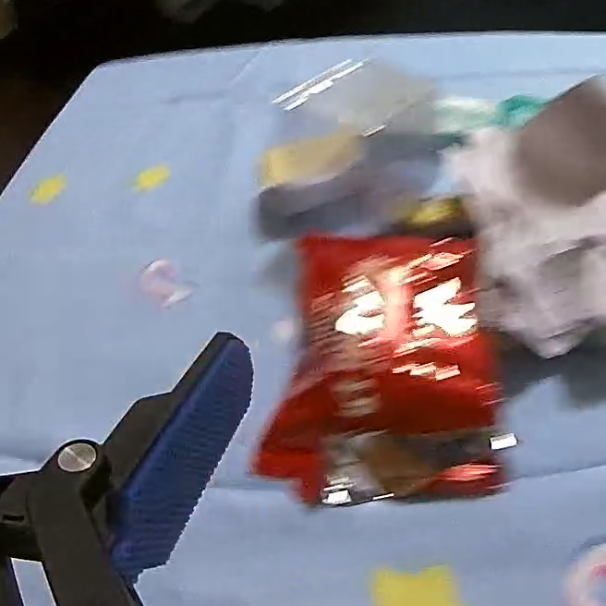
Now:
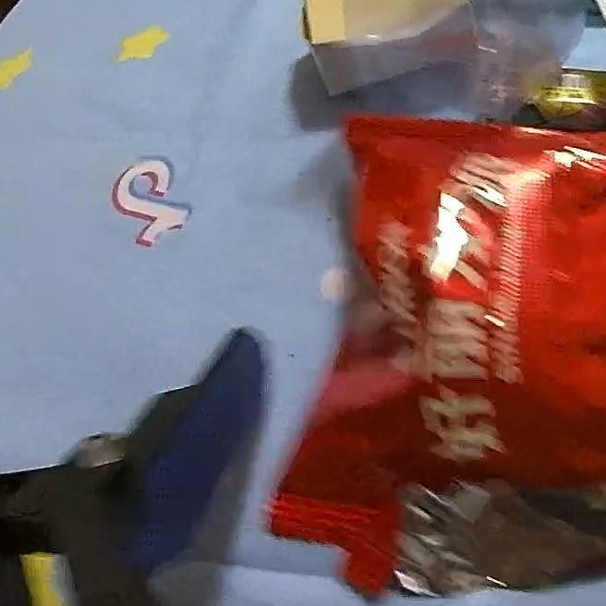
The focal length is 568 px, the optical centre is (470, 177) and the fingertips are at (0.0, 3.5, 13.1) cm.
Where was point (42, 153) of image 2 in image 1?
[83, 251]
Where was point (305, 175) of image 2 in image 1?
[268, 267]
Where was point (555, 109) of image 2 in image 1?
[427, 219]
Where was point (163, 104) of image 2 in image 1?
[169, 222]
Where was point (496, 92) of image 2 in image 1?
[390, 210]
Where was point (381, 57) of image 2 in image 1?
[316, 192]
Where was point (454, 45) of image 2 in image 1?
[361, 182]
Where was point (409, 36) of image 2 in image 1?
[332, 178]
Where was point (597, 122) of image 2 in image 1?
[452, 226]
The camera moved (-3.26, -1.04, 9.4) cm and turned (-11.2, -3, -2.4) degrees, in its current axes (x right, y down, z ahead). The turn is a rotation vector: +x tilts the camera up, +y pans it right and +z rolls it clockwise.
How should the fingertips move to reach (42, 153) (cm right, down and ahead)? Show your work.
Same point in image 1: (83, 251)
Lens distortion: significant, but it mostly cancels in the depth
With the camera's turn undone = (83, 251) rotated by (11.2, 3, 2.4) degrees = (126, 124)
Shift in x = 126 - 42 = 84 px
Pixels from centre = 126 - 470 = -344 px
Depth = (focal length * move right - pixels from centre * move ahead) / shift = (568 * (-3.26) - (-344) * 9.4) / 84 = (-1851.68 - (-3233.6)) / 84 = 1381.92 / 84 = 16.5 cm
Right of the camera ~ -15.7 cm
Down from the camera ~ -0.9 cm
From the fingertips = (right, down, depth) - fingertips = (-15.7, -0.9, 16.5) - (0.0, 3.5, 13.1) = (-15.7, -4.4, 3.4) cm
Would the fingertips close on that exact spot? no
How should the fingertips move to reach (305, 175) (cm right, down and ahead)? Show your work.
Same point in image 1: (268, 267)
Lens distortion: too large to triangulate
Depth by eye ~ 15.8 cm
Right of the camera = (x - centre x) * depth / focal length = (305 - 470) * 15.8 / 568 = -4.6 cm
Down from the camera = (y - centre y) * depth / focal length = (175 - 177) * 15.8 / 568 = -0.1 cm
From the fingertips = (right, down, depth) - fingertips = (-4.6, -0.1, 15.8) - (0.0, 3.5, 13.1) = (-4.6, -3.6, 2.7) cm
Would the fingertips close on that exact spot? no
